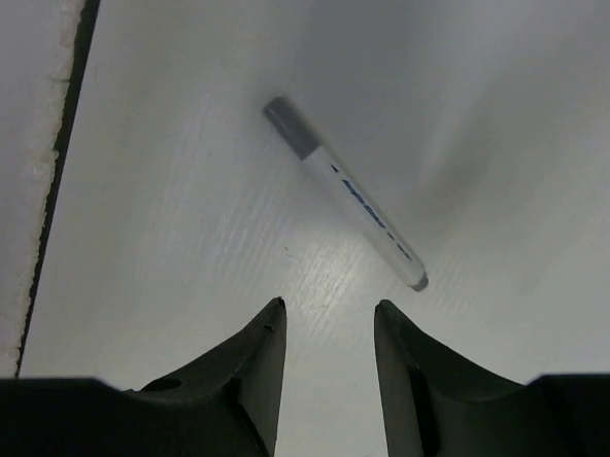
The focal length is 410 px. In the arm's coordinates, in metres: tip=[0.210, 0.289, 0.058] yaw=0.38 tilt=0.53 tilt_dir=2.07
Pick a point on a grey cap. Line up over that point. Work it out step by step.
Grey cap: at (280, 112)
Going straight down, the gripper lands at: (340, 248)
Error right in the picture ≈ -0.028 m
Error up in the picture ≈ 0.069 m
Picture right, in the arm's axes = (cos(yaw), sin(yaw)) = (cos(0.38), sin(0.38)) = (0.929, 0.371)
Picture up, in the arm's axes = (-sin(yaw), cos(yaw)) = (-0.371, 0.929)
Move = error right · picture right + error up · picture up = -0.028 · (0.929, 0.371) + 0.069 · (-0.371, 0.929) = (-0.052, 0.054) m
New position = tip + move = (0.210, 0.289) + (-0.052, 0.054) = (0.158, 0.343) m
Length of the move = √((-0.052)² + 0.054²) = 0.075 m
Lined up before moving (within 0.02 m)? 0.075 ≥ 0.02, so no
